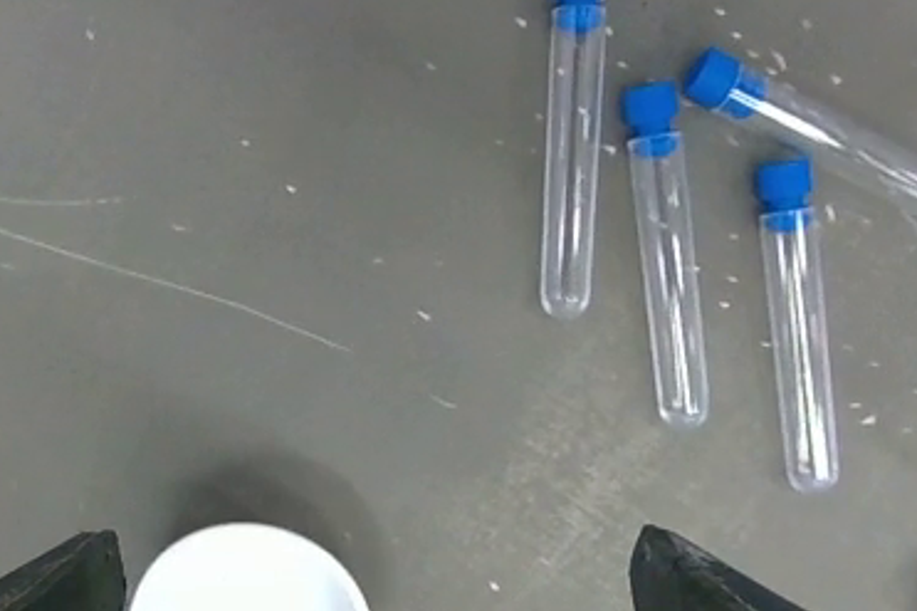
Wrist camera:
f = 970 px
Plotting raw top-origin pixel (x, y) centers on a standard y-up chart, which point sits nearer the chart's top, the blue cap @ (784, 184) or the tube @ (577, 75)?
The blue cap.

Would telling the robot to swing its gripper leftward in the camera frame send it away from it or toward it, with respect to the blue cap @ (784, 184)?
Away from it.

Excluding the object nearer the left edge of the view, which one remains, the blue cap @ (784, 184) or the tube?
The blue cap.

